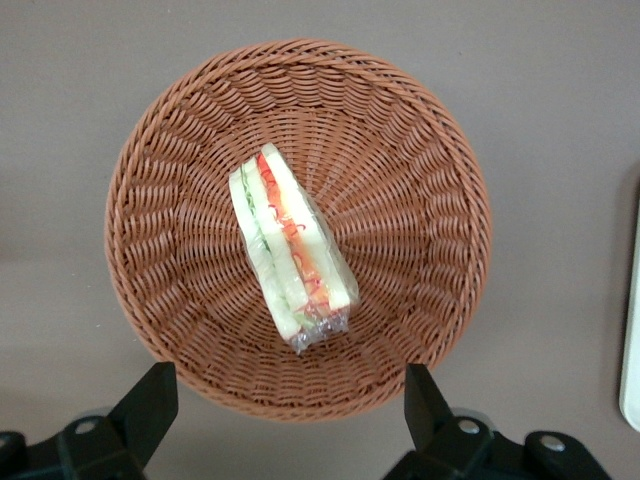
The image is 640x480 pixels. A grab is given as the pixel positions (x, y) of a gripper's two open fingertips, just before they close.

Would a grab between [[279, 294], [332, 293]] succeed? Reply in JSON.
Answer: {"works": false, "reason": "too_narrow"}

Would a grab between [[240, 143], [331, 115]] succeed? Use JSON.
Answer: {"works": false, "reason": "misses"}

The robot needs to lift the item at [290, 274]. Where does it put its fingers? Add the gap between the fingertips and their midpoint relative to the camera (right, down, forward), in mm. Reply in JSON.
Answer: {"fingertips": [[249, 313], [359, 236]], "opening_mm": 88, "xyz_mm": [-12, 19, 249]}

